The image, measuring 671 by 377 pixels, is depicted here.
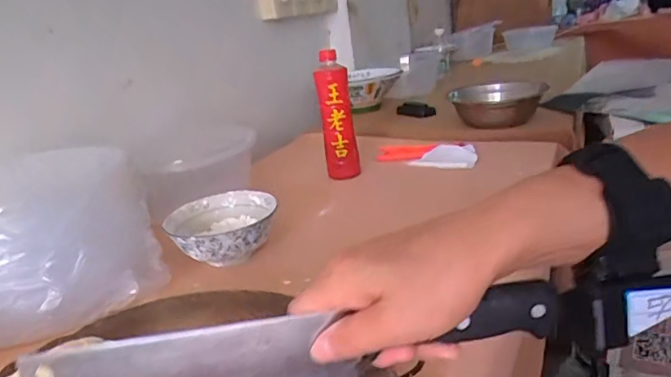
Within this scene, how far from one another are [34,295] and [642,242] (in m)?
0.55

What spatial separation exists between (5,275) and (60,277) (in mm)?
50

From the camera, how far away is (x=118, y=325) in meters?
0.47

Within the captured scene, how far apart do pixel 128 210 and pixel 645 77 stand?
0.99m

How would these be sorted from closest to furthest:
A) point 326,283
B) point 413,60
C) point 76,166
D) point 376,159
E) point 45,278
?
point 326,283 → point 45,278 → point 76,166 → point 376,159 → point 413,60

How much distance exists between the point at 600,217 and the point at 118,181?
0.55 metres

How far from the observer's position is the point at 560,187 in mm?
262

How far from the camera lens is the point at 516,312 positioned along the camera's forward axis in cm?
26.8

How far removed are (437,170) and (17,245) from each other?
0.66 metres

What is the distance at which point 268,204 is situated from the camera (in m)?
0.70

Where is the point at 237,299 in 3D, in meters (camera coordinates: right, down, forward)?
(-0.097, 0.110, 0.493)

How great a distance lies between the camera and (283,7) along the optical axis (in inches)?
50.83

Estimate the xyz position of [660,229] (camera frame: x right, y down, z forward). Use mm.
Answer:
(173, 22, 266)

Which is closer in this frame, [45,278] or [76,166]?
[45,278]

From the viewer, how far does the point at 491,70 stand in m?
2.15

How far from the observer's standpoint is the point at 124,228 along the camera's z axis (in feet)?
1.99

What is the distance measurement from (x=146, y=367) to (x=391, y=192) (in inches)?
29.91

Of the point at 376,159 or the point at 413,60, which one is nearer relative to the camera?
the point at 376,159

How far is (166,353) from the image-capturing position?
27.0 centimetres

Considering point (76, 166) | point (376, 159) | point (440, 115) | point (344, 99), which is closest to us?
point (76, 166)

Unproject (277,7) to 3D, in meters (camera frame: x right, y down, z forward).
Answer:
(-0.147, -0.461, 1.272)

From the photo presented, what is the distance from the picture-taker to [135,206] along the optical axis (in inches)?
24.85

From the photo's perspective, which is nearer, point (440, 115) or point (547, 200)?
point (547, 200)
